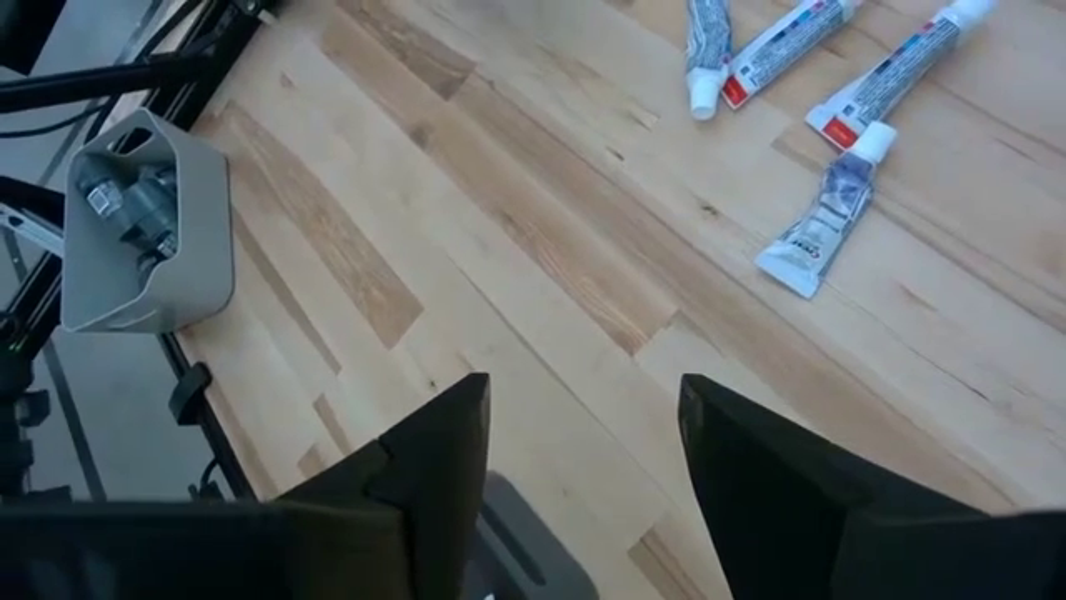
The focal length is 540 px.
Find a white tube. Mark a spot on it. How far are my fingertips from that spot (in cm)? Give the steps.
Where the fingertips would meet: pixel (586, 395), depth ~ 10.9 cm
White tube: pixel (708, 40), depth ~ 34.4 cm
Ahead = object depth - fingertip depth = 34.4 - 10.9 = 23.5 cm
Right of the fingertips ~ 10.1 cm
Down from the fingertips ~ -18.6 cm
Straight-line distance = sqrt(ahead**2 + right**2 + down**2) = sqrt(23.5**2 + 10.1**2 + (-18.6)**2) = 31.6 cm
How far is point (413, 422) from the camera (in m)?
0.082
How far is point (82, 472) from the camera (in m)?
2.090
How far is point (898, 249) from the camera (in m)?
0.295
